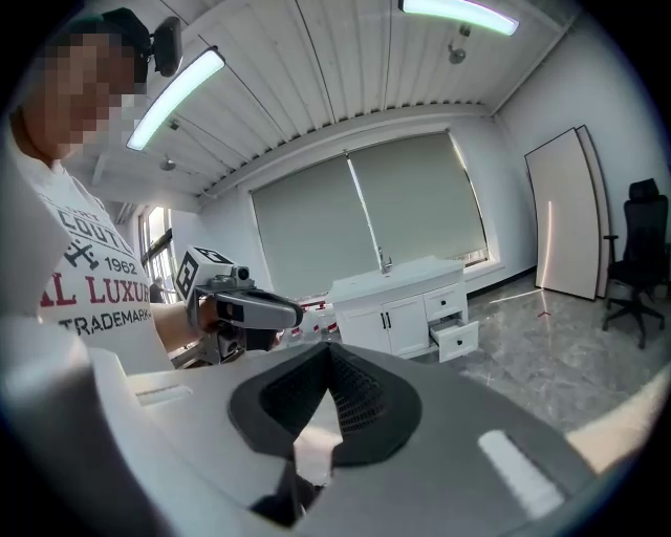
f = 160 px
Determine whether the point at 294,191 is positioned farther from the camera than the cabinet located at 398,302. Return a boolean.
True
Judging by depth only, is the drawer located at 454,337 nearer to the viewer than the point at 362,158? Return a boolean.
True
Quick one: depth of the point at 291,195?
240.2 cm.
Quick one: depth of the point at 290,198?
240.9 cm.
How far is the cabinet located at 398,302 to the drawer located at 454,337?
44.7 cm.
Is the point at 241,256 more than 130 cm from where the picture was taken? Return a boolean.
True
